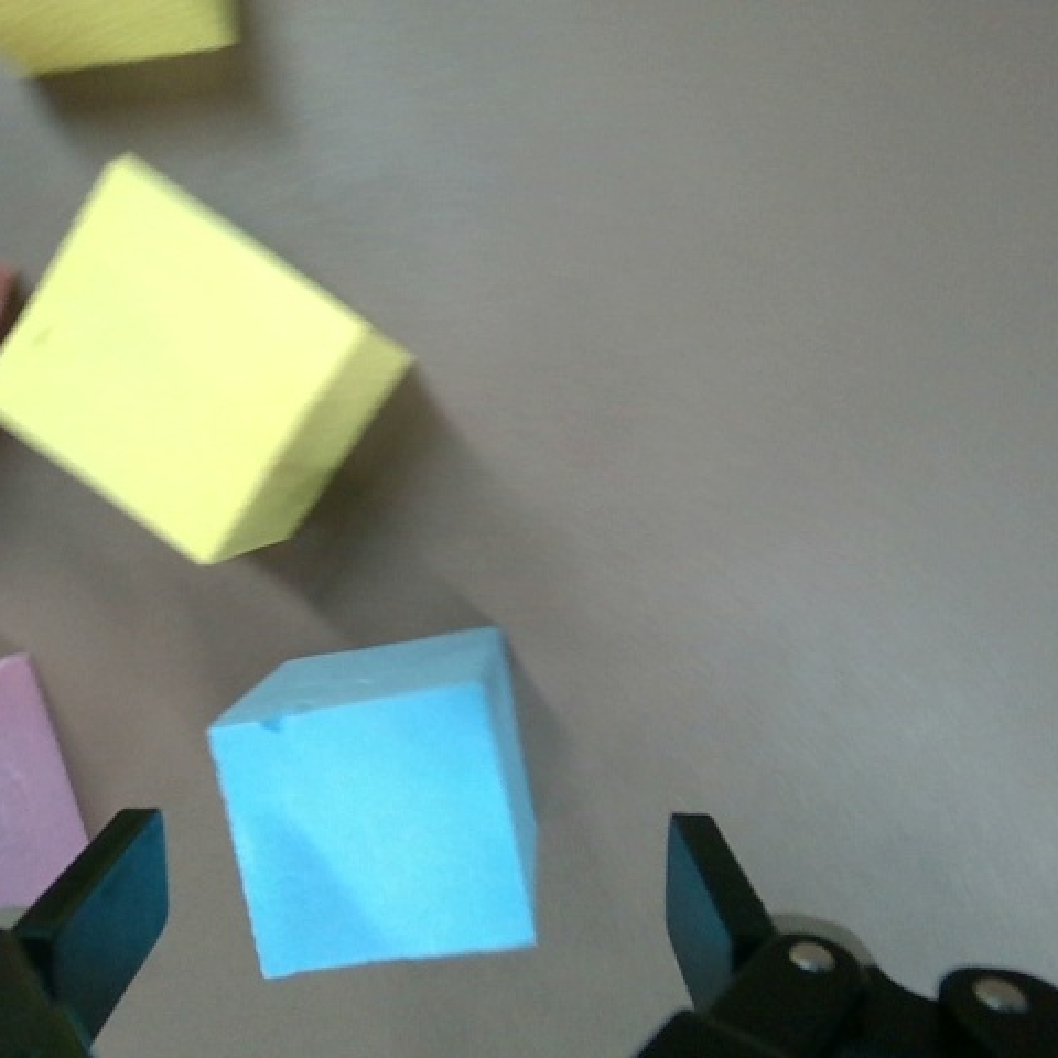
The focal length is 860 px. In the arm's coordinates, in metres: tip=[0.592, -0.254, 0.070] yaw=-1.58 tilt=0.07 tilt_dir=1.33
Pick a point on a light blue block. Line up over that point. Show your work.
Light blue block: pixel (371, 772)
Going straight down, the gripper lands at: (424, 832)
Gap right in the picture ~ -0.011 m
Gap up in the picture ~ 0.013 m
Picture right, in the arm's axes = (cos(yaw), sin(yaw)) = (cos(-1.58), sin(-1.58)) = (-0.009, -1.000)
Picture up, in the arm's axes = (-sin(yaw), cos(yaw)) = (1.000, -0.009)
Move = gap right * picture right + gap up * picture up = -0.011 * (-0.009, -1.000) + 0.013 * (1.000, -0.009) = (0.013, 0.011) m
Goal = tip + move = (0.592, -0.254) + (0.013, 0.011) = (0.605, -0.243) m
Length of the move = sqrt(0.013**2 + 0.011**2) = 0.017 m
Lined up already (within 0.02 m)? 0.017 < 0.02, so yes
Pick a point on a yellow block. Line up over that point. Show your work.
Yellow block: pixel (181, 369)
Going straight down, the gripper lands at: (424, 832)
Gap right in the picture ~ -0.048 m
Gap up in the picture ~ 0.097 m
Picture right, in the arm's axes = (cos(yaw), sin(yaw)) = (cos(-1.58), sin(-1.58)) = (-0.009, -1.000)
Picture up, in the arm's axes = (-sin(yaw), cos(yaw)) = (1.000, -0.009)
Move = gap right * picture right + gap up * picture up = -0.048 * (-0.009, -1.000) + 0.097 * (1.000, -0.009) = (0.097, 0.047) m
Goal = tip + move = (0.592, -0.254) + (0.097, 0.047) = (0.689, -0.207) m
Length of the move = sqrt(0.097**2 + 0.047**2) = 0.108 m
Lined up already (within 0.02 m)? 0.108 >= 0.02, so no
